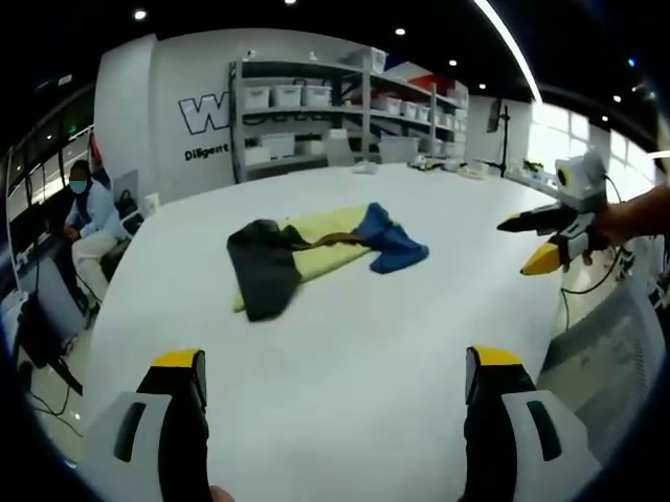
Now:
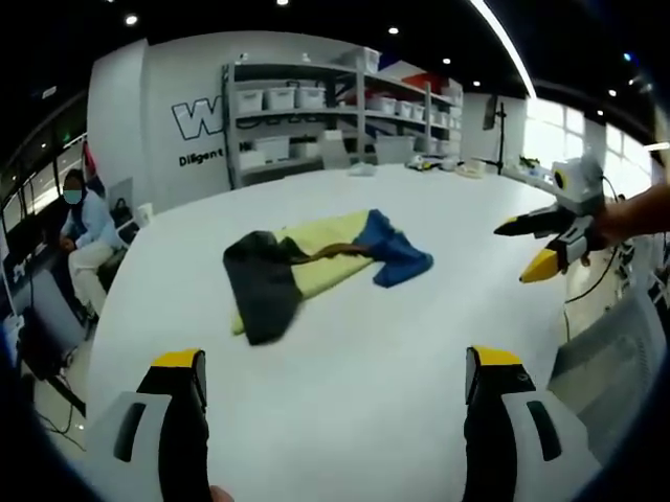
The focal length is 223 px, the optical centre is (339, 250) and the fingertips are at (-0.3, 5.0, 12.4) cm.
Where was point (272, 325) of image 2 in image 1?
[272, 304]
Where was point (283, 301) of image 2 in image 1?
[283, 283]
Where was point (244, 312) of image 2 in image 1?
[245, 291]
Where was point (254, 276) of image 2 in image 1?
[256, 260]
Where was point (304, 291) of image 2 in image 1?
[304, 274]
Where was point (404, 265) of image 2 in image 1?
[400, 254]
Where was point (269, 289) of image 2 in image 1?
[270, 271]
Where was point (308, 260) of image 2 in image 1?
[308, 247]
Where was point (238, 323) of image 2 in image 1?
[238, 301]
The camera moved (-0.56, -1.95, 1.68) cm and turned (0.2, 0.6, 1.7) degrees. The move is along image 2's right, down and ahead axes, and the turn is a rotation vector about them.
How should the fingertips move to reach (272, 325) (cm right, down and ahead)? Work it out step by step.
Match in image 1: (272, 304)
Lens distortion: too large to triangulate
Depth by eye ≈ 25.0 cm
Right of the camera ≈ -8.1 cm
Down from the camera ≈ 9.1 cm
Offset = (right, down, depth) − fingertips = (-8.1, 9.1, 25.0) − (-0.3, 5.0, 12.4) = (-7.8, 4.1, 12.6) cm
Between the fingers? no
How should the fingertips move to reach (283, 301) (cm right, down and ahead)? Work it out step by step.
Match in image 1: (283, 283)
Lens distortion: too large to triangulate
Depth by eye ≈ 28.7 cm
Right of the camera ≈ -7.6 cm
Down from the camera ≈ 6.9 cm
Offset = (right, down, depth) − fingertips = (-7.6, 6.9, 28.7) − (-0.3, 5.0, 12.4) = (-7.3, 1.9, 16.3) cm
Between the fingers? no
